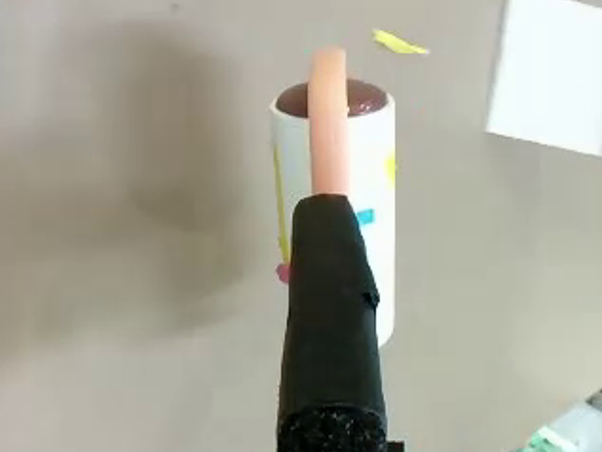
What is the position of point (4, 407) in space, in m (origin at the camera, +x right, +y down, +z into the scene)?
(-0.122, 0.074, 0.260)

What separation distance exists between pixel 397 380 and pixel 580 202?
28.7cm

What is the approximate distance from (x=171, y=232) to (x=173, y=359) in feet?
0.210

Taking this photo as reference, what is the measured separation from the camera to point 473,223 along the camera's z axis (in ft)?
1.593

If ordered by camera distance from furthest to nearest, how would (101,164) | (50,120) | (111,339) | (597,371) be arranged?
(597,371) > (111,339) > (101,164) > (50,120)

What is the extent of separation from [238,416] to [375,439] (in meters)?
0.261

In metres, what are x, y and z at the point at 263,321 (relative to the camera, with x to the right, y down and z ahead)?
(-0.020, 0.050, 0.356)

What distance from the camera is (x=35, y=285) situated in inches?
10.15

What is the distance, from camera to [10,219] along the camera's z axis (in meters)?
0.243

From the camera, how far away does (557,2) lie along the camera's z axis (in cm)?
43.5

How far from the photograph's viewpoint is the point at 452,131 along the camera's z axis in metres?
0.435

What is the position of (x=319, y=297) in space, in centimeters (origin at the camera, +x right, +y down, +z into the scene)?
(0.4, 1.5, 14.2)

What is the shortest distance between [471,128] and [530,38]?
7.6cm

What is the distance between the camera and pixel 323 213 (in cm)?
16.9

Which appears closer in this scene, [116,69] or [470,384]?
[116,69]

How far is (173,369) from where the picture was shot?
321 mm

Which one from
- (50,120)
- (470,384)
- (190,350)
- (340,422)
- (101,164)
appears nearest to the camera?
(340,422)

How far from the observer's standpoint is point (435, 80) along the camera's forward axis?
0.409 meters

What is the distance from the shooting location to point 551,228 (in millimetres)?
593

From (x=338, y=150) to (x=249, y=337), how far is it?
0.620 feet

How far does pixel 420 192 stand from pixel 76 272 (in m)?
0.232

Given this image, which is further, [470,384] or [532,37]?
[470,384]
